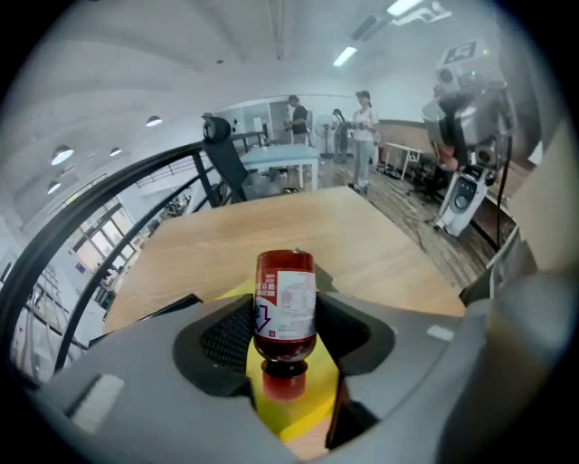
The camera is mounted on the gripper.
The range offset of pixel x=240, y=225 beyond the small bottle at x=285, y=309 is 12.6 inches.
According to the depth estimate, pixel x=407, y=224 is 59.0 inches from the camera.
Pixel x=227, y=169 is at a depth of 30.6 inches.
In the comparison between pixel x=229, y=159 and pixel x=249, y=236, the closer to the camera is pixel x=249, y=236.
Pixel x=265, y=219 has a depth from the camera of 16.0 inches.
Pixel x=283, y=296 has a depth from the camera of 3.2 inches.
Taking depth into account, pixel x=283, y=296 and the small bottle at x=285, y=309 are 0.3 inches apart.
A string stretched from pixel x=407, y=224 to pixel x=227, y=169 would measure 85.0 inches.
